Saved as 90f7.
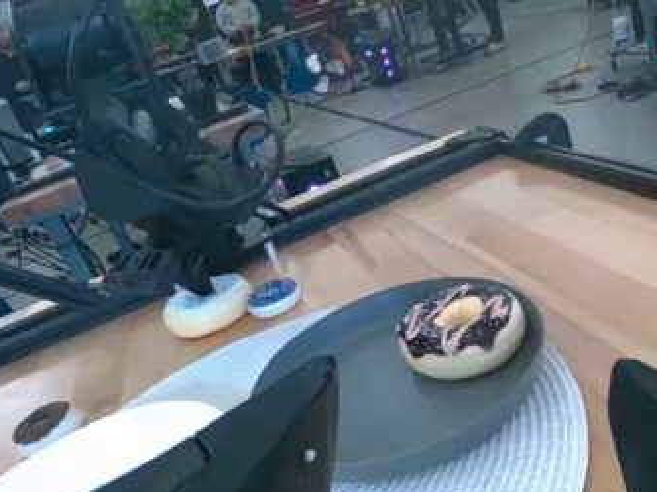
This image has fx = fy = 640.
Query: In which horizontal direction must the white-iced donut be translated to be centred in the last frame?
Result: left
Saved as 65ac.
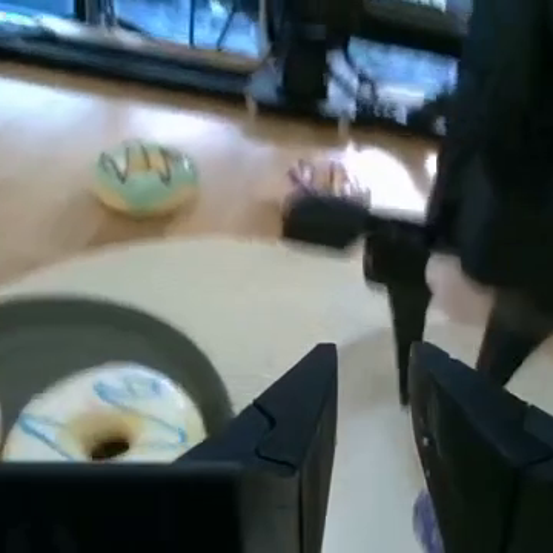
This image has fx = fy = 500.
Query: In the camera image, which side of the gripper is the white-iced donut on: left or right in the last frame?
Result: left
